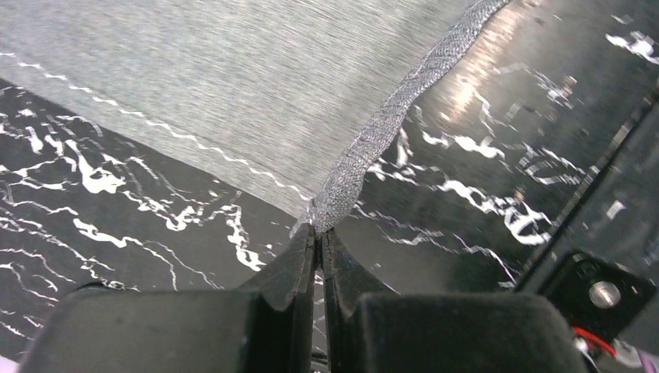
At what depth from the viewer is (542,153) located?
9.35 inches

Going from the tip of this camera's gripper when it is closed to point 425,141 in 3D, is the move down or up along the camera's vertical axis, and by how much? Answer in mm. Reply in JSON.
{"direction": "up", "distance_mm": 53}

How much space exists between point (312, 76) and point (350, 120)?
0.041 m

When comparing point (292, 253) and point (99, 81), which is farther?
point (99, 81)

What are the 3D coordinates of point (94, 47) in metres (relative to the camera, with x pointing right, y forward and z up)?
(-0.177, 0.256, 0.110)

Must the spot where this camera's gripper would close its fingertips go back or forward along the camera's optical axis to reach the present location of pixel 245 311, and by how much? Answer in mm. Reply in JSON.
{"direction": "back", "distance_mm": 115}

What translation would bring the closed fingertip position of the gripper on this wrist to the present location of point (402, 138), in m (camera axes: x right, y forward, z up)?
(0.060, 0.098, 0.055)

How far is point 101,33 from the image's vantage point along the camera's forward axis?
0.253 m

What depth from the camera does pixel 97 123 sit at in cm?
27.4

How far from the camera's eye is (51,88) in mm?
270

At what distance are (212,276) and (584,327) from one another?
320 millimetres

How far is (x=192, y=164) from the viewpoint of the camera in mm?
274

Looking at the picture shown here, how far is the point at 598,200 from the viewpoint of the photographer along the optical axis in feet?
0.802

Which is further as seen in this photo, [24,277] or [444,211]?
[24,277]

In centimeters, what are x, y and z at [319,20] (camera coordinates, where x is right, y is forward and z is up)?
(-0.3, 23.1, 11.7)

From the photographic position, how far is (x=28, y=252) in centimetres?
32.4

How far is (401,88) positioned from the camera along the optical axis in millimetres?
231

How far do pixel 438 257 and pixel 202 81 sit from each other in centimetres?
23.0

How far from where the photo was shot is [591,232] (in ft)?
0.827

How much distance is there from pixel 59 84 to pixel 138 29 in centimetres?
8.5

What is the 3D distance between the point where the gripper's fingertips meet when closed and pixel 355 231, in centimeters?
12.8

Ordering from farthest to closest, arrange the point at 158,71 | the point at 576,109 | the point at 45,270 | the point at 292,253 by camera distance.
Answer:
the point at 45,270, the point at 158,71, the point at 576,109, the point at 292,253

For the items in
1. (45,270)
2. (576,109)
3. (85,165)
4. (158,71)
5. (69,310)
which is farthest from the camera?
(45,270)

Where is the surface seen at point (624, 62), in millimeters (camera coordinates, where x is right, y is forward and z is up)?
(195, 215, 82)

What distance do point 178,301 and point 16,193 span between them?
1.252 ft

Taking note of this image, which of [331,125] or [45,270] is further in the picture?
[45,270]

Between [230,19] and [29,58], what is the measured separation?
0.171 meters
